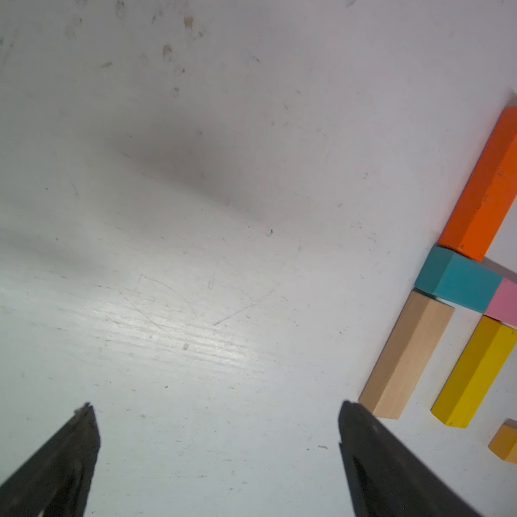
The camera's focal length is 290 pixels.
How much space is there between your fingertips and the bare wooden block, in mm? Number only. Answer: 161
